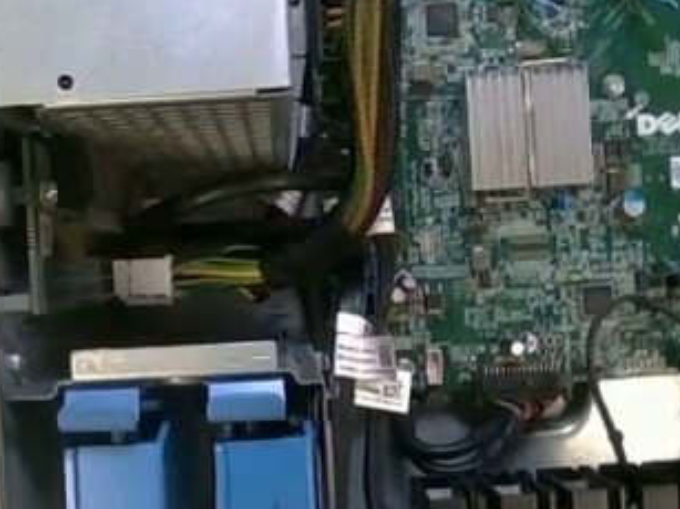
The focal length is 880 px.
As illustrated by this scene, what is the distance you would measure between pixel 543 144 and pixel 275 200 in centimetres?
9.7

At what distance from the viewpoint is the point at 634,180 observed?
12.90 inches

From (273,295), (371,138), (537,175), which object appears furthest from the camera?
(537,175)

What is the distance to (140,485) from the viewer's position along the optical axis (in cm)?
18.1

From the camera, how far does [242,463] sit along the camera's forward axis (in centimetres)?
18.2

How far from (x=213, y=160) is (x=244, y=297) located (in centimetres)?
4.3

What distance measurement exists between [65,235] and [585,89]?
0.630 ft

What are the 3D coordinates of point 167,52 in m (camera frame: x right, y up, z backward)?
(-0.035, 0.040, -0.174)

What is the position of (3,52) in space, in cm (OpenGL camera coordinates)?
(-6.7, 4.1, -17.2)

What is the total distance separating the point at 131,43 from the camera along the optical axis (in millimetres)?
174

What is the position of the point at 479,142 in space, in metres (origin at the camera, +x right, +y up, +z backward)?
(0.048, 0.039, -0.314)

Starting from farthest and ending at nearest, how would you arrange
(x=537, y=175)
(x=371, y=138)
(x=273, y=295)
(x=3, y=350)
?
(x=537, y=175), (x=273, y=295), (x=371, y=138), (x=3, y=350)

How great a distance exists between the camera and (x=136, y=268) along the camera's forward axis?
0.762ft

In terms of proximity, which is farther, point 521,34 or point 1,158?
point 521,34

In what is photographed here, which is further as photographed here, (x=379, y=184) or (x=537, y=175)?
(x=537, y=175)

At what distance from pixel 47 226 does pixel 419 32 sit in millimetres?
173

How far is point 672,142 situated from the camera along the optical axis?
32.9cm

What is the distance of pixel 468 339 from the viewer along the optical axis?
12.70 inches

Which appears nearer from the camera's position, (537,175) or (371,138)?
(371,138)

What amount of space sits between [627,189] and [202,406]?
196 millimetres

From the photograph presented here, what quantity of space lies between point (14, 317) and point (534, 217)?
0.204m

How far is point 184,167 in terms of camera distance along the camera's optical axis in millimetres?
264

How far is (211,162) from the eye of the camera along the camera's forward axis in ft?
0.857
